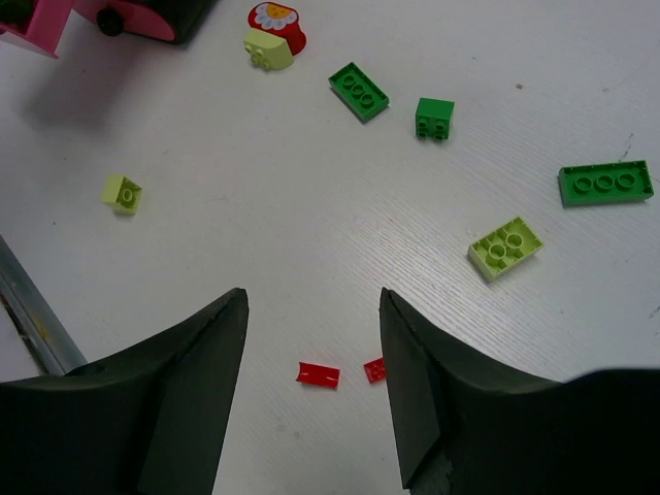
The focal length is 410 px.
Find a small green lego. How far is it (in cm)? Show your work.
Location: (507, 246)
Edges: (476, 266), (531, 230)
Span in the image = √((531 − 476)² + (266 − 230)²) = 66 px
True span ≈ 5.1 cm
Depth = focal length × true span ÷ span in the image = 410 × 5.1 ÷ 66 = 31.7 cm
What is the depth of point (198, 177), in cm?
43.3
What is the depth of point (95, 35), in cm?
54.4
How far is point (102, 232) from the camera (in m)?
0.439
